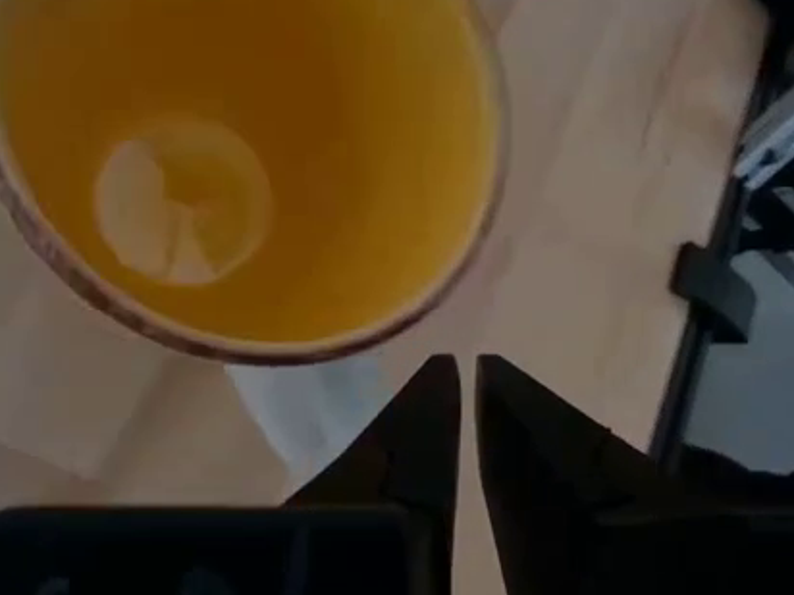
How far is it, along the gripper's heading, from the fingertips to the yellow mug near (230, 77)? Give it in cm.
6.0
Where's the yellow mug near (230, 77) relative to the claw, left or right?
left
